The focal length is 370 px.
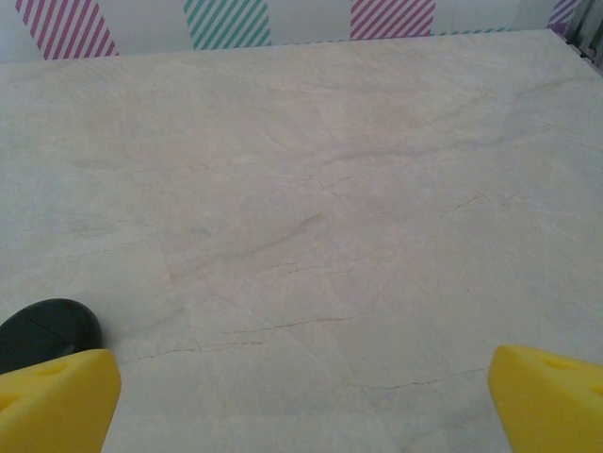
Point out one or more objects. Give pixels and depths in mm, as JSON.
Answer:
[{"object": "black case", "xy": [47, 330], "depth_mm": 167}]

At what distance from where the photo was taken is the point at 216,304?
191 millimetres

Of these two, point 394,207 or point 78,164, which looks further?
point 78,164

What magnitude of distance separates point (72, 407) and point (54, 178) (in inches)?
9.50

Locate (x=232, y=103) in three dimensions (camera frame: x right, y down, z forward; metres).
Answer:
(-0.056, -0.107, 0.319)

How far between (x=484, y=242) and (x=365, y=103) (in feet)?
0.516

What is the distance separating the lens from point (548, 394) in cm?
7.2

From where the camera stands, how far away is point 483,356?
16.5 cm

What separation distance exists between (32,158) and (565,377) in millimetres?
345

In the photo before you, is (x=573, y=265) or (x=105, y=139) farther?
(x=105, y=139)

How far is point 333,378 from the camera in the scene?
163 mm

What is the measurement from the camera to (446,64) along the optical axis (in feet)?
1.119

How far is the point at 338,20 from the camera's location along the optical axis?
0.397 metres

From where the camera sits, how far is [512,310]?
178mm

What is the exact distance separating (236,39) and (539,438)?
0.434 m

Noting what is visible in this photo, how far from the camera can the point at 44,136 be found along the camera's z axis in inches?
11.97

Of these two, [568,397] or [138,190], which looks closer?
[568,397]

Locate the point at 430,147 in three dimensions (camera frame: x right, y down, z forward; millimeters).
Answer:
(95, -57, 263)
